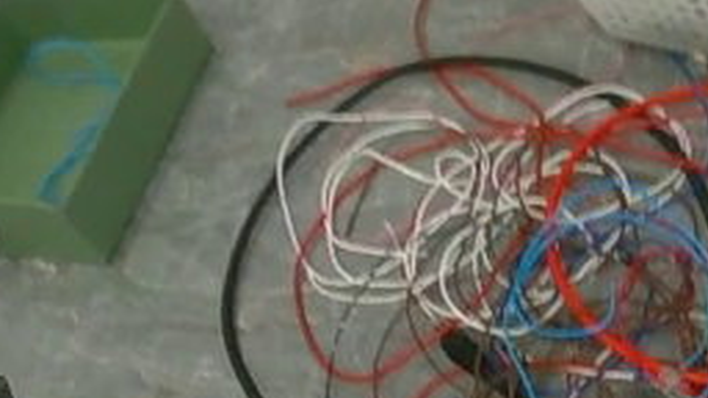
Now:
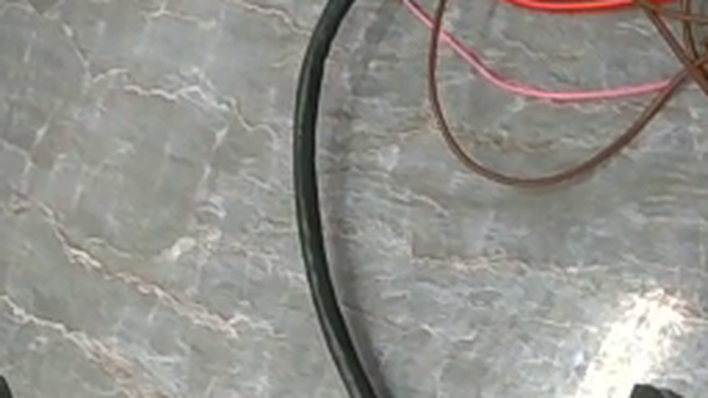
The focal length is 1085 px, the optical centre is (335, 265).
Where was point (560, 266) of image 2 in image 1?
out of view
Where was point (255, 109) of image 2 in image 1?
out of view
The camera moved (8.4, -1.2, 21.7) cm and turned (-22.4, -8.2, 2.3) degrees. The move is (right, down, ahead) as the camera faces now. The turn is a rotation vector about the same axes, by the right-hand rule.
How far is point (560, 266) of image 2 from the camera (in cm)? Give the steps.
Same point in image 1: out of view, so can't triangulate
Depth ≈ 26.2 cm
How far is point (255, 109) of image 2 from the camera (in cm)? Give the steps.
Same point in image 1: out of view, so can't triangulate
Depth ≈ 32.1 cm
